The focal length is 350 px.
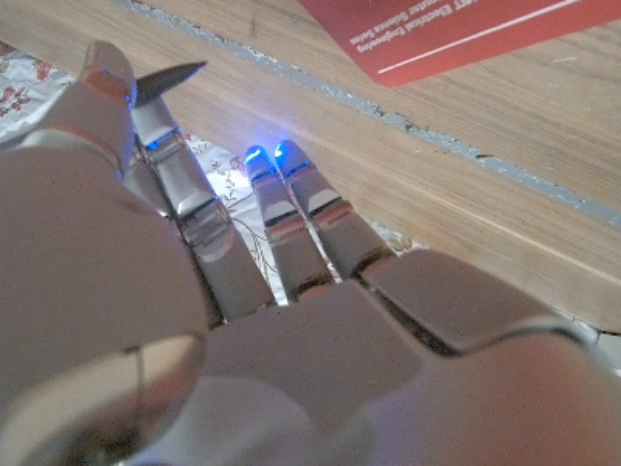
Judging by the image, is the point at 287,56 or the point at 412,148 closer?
the point at 287,56

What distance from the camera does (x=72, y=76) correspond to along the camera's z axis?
515 millimetres

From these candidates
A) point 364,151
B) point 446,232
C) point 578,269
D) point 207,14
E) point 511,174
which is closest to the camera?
point 207,14

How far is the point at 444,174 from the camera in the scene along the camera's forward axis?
1.114 feet

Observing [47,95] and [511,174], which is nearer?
[511,174]

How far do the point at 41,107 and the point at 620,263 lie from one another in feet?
2.490

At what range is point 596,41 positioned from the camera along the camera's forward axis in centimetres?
17.9

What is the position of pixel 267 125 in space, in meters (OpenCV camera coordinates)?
(-0.051, -0.112, 0.388)

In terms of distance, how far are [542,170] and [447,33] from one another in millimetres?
170

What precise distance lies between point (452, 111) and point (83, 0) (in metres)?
0.341

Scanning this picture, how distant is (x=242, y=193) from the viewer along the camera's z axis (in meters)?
0.530

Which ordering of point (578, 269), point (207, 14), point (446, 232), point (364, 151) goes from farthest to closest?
point (446, 232)
point (578, 269)
point (364, 151)
point (207, 14)

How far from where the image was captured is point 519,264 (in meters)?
0.469

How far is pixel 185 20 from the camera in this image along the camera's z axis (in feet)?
0.889

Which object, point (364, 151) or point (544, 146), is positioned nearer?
point (544, 146)

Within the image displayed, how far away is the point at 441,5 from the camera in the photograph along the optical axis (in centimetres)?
14.2

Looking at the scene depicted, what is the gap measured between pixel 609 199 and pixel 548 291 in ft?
0.850

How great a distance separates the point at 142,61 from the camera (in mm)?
367

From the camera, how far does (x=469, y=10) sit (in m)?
0.140

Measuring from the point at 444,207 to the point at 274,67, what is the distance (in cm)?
22.9

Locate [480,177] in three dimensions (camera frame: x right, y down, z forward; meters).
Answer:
(0.138, -0.043, 0.322)

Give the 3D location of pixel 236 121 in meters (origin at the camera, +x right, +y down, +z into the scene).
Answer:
(-0.092, -0.125, 0.414)

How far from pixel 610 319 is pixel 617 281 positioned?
0.476 feet
